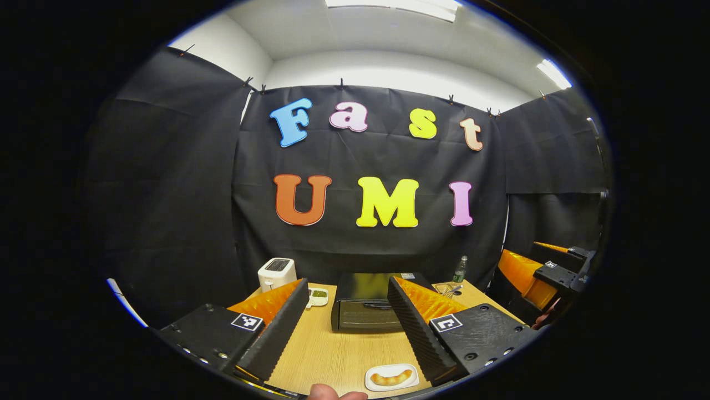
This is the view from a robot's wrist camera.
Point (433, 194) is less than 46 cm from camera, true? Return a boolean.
false
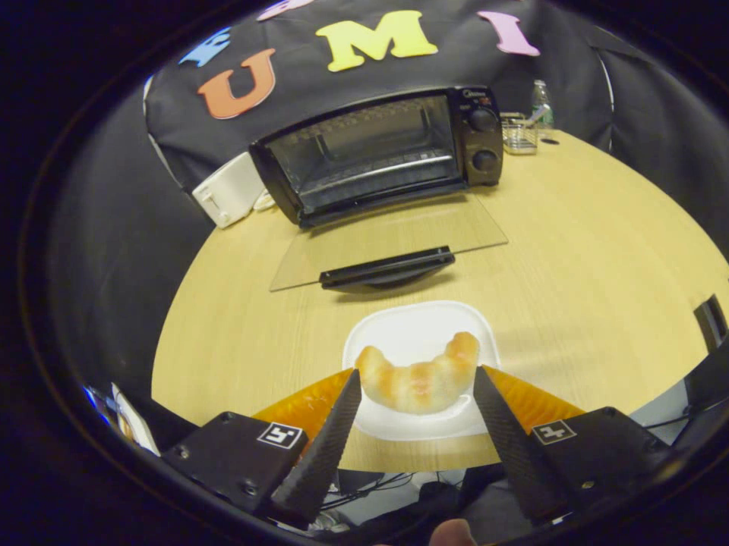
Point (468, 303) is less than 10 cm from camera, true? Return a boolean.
false
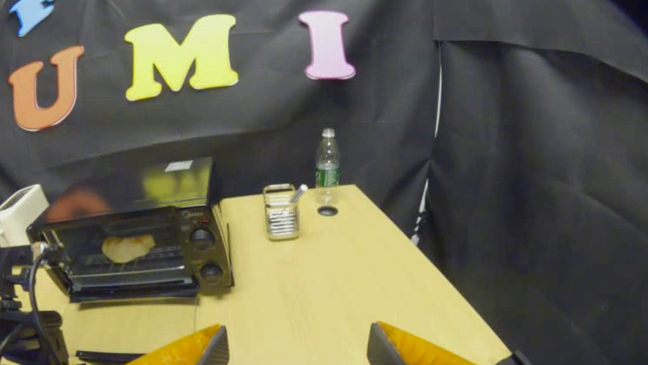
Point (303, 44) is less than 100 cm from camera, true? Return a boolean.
true
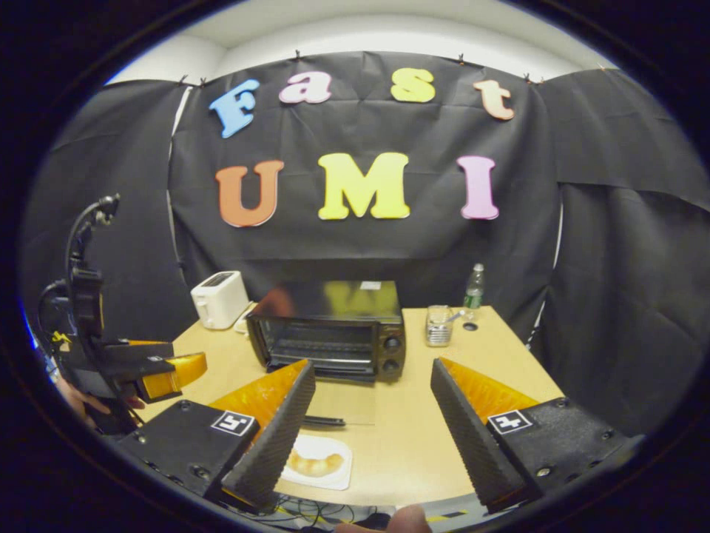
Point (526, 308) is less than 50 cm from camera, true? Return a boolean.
false
